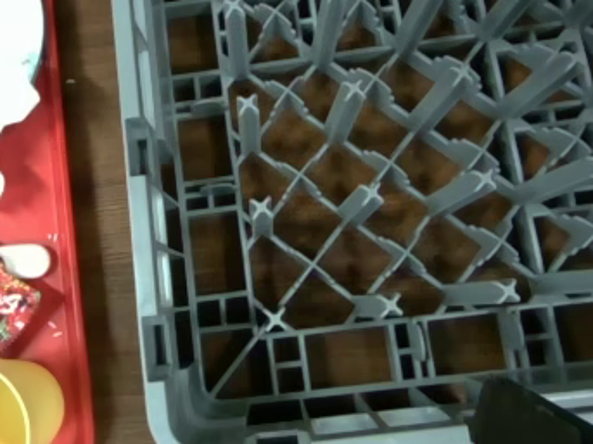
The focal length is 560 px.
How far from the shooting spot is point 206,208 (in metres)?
0.35

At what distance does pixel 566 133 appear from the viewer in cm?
34.6

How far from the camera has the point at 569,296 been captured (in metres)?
0.35

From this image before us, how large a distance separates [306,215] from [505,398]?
273 mm

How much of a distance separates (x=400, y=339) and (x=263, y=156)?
13.6cm

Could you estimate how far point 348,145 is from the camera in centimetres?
35.5

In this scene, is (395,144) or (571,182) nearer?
(571,182)

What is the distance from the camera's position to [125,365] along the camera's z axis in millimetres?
345

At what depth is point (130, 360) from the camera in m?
0.34

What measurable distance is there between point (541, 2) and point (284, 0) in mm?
159

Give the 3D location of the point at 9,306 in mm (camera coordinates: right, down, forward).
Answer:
(-181, 54, 334)

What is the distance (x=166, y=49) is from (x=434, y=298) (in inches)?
9.03

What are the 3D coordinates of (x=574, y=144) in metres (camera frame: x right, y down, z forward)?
(0.158, -0.045, 0.348)

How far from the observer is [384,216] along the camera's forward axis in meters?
0.36

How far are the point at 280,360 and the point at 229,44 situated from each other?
187mm

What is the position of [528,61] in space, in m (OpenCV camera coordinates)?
(0.142, -0.100, 0.368)

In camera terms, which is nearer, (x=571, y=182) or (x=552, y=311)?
(x=571, y=182)

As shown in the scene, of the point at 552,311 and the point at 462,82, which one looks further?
the point at 552,311

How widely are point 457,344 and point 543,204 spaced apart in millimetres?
99

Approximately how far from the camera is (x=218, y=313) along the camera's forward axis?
1.121 ft

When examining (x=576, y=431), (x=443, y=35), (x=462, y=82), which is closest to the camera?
(x=576, y=431)

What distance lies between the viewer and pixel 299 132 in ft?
1.21

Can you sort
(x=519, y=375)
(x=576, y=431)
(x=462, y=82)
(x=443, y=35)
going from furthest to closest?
(x=443, y=35), (x=519, y=375), (x=462, y=82), (x=576, y=431)
